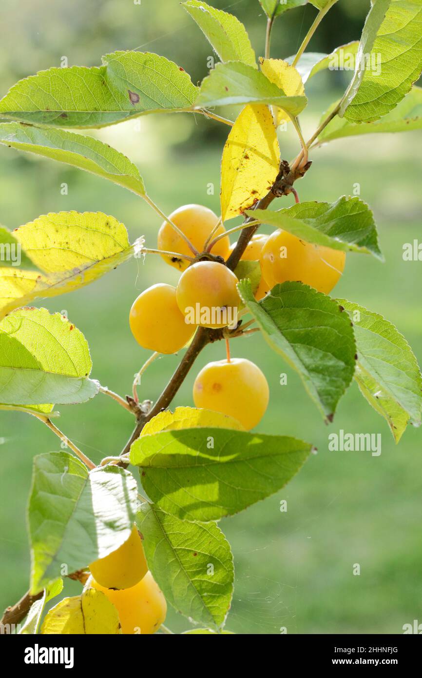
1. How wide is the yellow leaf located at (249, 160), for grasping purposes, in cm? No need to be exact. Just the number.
2
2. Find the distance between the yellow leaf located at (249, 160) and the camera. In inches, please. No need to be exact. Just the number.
12
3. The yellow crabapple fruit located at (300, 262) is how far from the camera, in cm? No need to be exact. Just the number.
30
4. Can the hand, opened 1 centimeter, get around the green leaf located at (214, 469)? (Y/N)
N.
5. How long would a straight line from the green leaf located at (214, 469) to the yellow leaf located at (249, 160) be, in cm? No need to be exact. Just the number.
10
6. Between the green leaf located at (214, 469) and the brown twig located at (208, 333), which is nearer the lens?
green leaf
